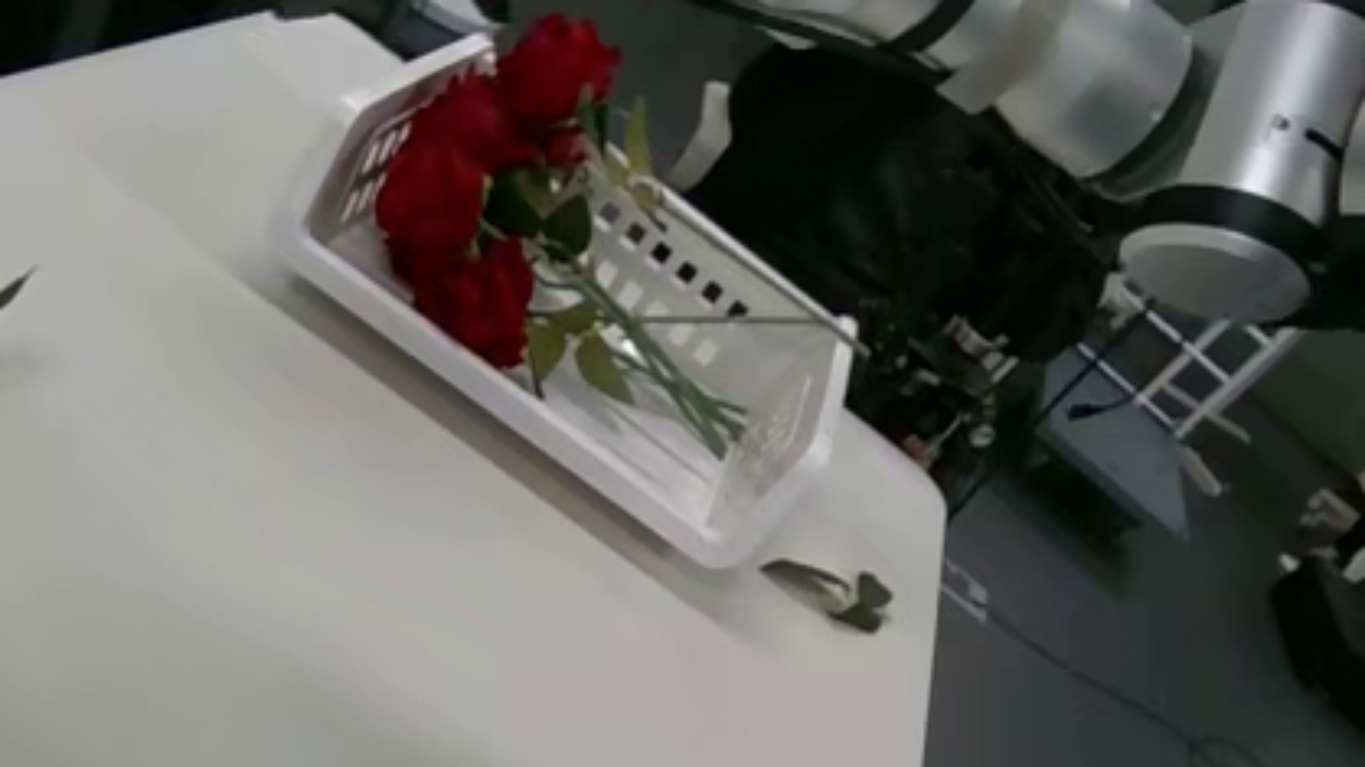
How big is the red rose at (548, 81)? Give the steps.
Physical span ~ 7.8 cm
Edges: (515, 116), (595, 35)
Span in the image = sqrt((595 - 515)**2 + (116 - 35)**2) = 114 px
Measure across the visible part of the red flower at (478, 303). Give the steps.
Physical span ~ 7.2 cm
Edges: (416, 303), (527, 303)
Span in the image = 527 - 416 = 111 px
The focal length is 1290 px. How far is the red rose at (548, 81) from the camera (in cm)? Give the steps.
Distance from the camera = focal length * physical span / span in the image = 1290 * 7.8 / 114 = 88.3 cm
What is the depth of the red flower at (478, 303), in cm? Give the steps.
Distance from the camera = focal length * physical span / span in the image = 1290 * 7.2 / 111 = 83.7 cm
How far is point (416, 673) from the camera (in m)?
0.64
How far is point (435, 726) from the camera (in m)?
0.62
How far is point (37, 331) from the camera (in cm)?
65.1
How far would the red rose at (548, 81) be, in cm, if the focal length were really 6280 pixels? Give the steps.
Distance from the camera = focal length * physical span / span in the image = 6280 * 7.8 / 114 = 429.7 cm
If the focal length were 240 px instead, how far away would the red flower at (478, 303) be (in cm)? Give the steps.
Distance from the camera = focal length * physical span / span in the image = 240 * 7.2 / 111 = 15.6 cm
